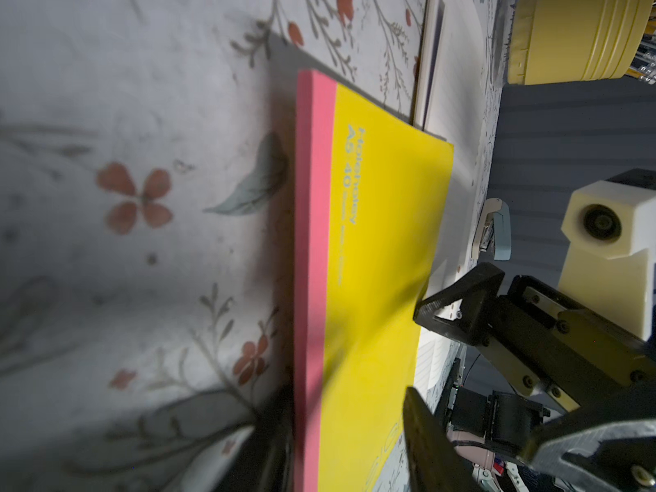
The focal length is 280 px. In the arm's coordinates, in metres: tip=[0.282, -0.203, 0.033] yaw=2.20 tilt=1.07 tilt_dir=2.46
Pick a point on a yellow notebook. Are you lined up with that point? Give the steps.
Yellow notebook: at (373, 169)
Going straight down, the gripper lands at: (327, 392)
Gap right in the image ≈ 0.022 m
Gap up in the image ≈ 0.073 m
Image right, in the arm's axes = (cos(yaw), sin(yaw)) = (cos(2.20), sin(2.20)) = (-0.589, 0.808)
Image up, in the arm's axes = (-sin(yaw), cos(yaw)) = (-0.808, -0.589)
Move = gap right * image right + gap up * image up = 0.022 * (-0.589, 0.808) + 0.073 * (-0.808, -0.589) = (-0.072, -0.025) m
Target = tip + move = (0.282, -0.203) + (-0.072, -0.025) = (0.210, -0.228) m
Length of the move = sqrt((-0.072)^2 + (-0.025)^2) = 0.076 m
Lined up (within 0.02 m)? 0.076 >= 0.02, so no
